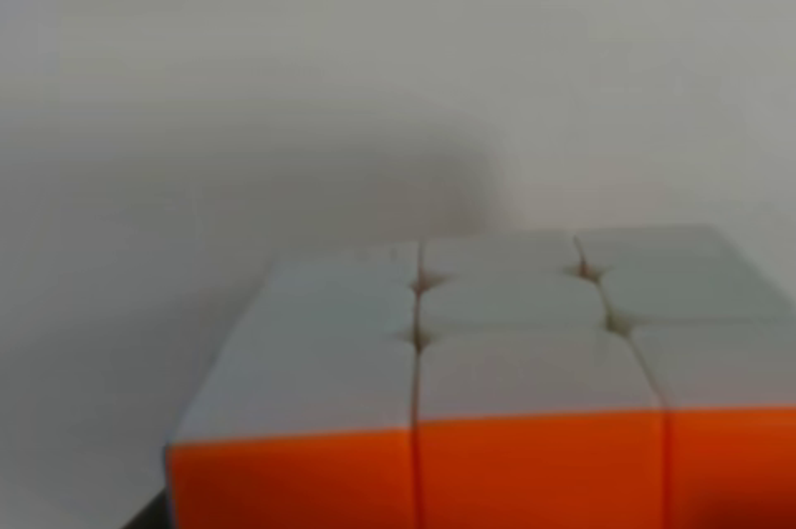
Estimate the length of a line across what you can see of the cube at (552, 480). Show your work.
Physical span ≈ 1.8 cm
Opposite edges: (419, 485), (662, 476)
Span in the image = √((662 − 419)² + (485 − 476)²) = 243 px
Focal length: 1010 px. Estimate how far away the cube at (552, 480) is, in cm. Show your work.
Distance = focal length × physical span / span in the image = 1010 × 1.8 / 243 = 7.5 cm
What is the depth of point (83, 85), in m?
0.17
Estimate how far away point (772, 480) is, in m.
0.07
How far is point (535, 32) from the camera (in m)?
0.16
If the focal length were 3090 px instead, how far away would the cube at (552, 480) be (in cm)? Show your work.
Distance = focal length × physical span / span in the image = 3090 × 1.8 / 243 = 22.9 cm
